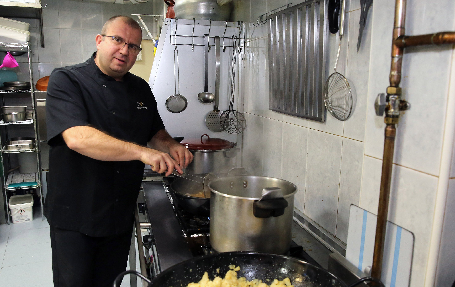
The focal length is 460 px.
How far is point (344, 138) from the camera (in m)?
1.572
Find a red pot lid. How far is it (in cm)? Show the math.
Position in the image: (207, 143)
Endpoints: (180, 143), (235, 144)
Apparent size = √((235 - 180)² + (144 - 143)²) = 55 px
True size ≈ 25.5 cm
Distance = focal length · true size / apparent size = 460 · 25.5 / 55 = 213.3 cm
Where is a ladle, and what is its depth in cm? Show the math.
Position in the image: (205, 93)
Endpoints: (205, 34), (205, 103)
Apparent size = 103 - 34 = 69 px
True size ≈ 37.1 cm
Distance = focal length · true size / apparent size = 460 · 37.1 / 69 = 247.3 cm
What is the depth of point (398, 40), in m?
1.172
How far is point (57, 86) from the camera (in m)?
1.677
